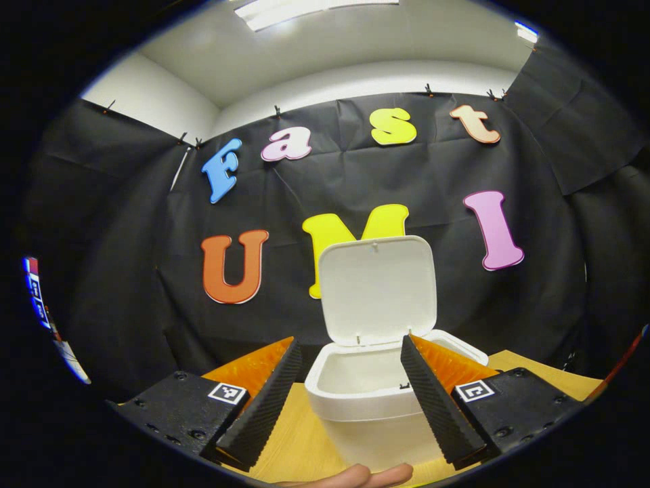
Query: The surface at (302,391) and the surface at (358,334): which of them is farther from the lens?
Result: the surface at (302,391)
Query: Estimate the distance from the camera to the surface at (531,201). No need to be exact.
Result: 0.50 meters
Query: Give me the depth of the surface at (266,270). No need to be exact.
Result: 0.70 meters
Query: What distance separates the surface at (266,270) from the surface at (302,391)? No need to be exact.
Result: 0.47 meters
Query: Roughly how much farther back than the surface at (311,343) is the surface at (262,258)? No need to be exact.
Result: 0.11 meters
